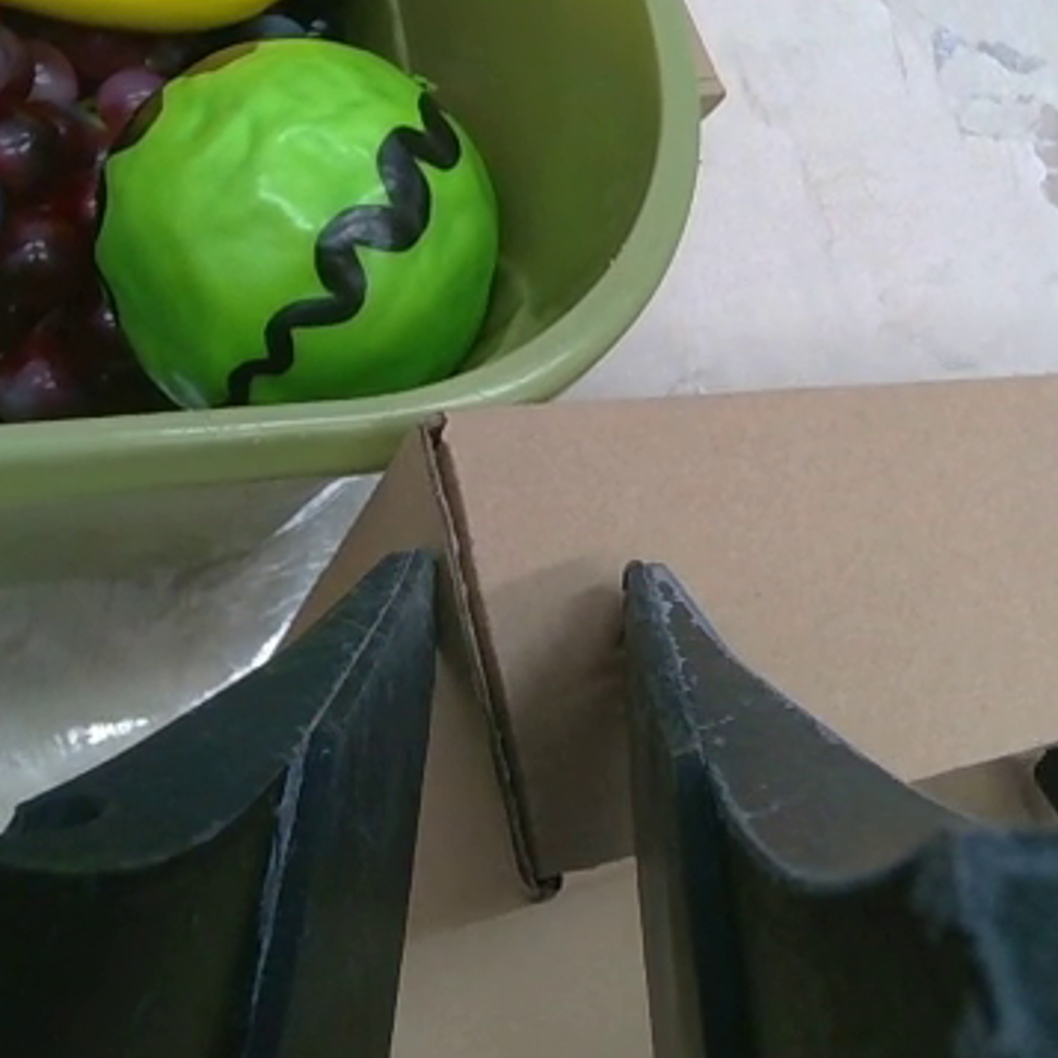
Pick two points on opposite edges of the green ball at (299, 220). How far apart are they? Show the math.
Physical size: about 7.6 cm
Edge pixels: (98, 234), (497, 207)
Size in pixels = sqrt((497 - 98)^2 + (234 - 207)^2) = 400 px
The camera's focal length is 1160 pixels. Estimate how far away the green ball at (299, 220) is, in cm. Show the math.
Depth = focal length * physical size / size in pixels = 1160 * 7.6 / 400 = 22.0 cm
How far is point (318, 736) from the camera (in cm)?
8.8
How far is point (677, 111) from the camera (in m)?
0.200
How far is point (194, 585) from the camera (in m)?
0.303
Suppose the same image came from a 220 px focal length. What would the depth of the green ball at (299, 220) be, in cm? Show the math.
Depth = focal length * physical size / size in pixels = 220 * 7.6 / 400 = 4.2 cm
